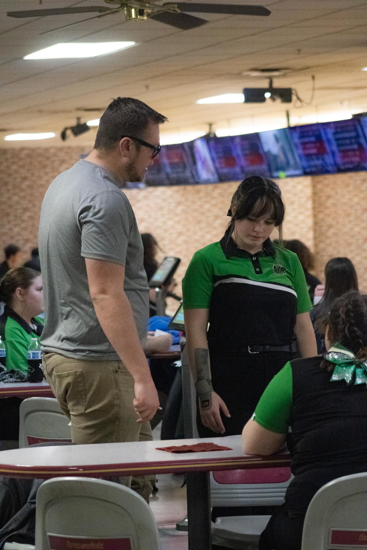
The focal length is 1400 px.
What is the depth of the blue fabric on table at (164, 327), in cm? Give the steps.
Edge pixels: (149, 318), (179, 334)
Physical span ~ 22.6 cm
Apparent span = sqrt((179 - 149)**2 + (334 - 318)**2) = 34 px
Depth = focal length * physical span / apparent span = 1400 * 22.6 / 34 = 930.6 cm
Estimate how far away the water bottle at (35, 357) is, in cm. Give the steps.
Edge pixels: (34, 337), (36, 382)
Physical span ~ 22.5 cm
Apparent span = sqrt((36 - 34)**2 + (382 - 337)**2) = 45 px
Depth = focal length * physical span / apparent span = 1400 * 22.5 / 45 = 700.0 cm
